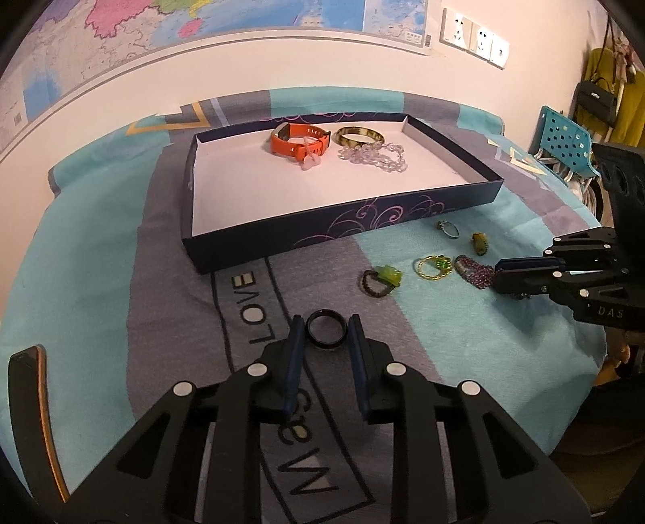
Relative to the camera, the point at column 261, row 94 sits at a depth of 0.314 m.
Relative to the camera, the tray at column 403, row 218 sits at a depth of 0.185 m.
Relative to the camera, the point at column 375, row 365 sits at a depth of 0.083 m.
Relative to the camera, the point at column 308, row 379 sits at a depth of 0.111 m.
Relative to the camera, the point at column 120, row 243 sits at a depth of 0.158 m.
